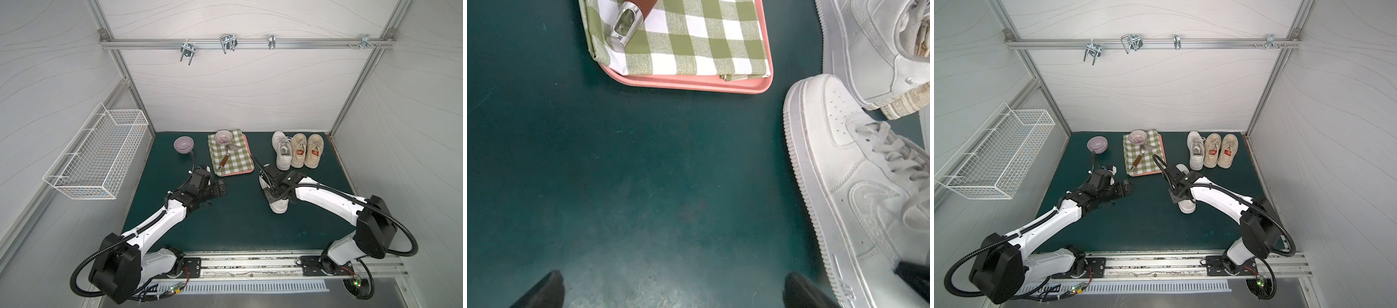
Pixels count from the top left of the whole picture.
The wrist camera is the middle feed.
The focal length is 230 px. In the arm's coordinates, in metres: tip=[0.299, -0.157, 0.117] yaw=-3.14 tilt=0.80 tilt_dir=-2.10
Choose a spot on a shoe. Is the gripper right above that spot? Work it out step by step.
Shoe: at (848, 178)
Going straight down, the gripper lands at: (616, 249)
Gap right in the picture ≈ 0.241 m
Gap up in the picture ≈ 0.061 m
Picture right, in the arm's axes = (cos(yaw), sin(yaw)) = (cos(-3.14), sin(-3.14)) = (-1.000, -0.002)
Picture up, in the arm's axes = (-sin(yaw), cos(yaw)) = (0.002, -1.000)
Move = gap right × picture right + gap up × picture up = 0.241 × (-1.000, -0.002) + 0.061 × (0.002, -1.000) = (-0.241, -0.061) m
New position = tip + move = (0.299, -0.157) + (-0.241, -0.061) = (0.058, -0.218) m
Distance to move = √((-0.241)² + (-0.061)²) = 0.249 m
Lined up (within 0.02 m)? 0.249 ≥ 0.02, so no
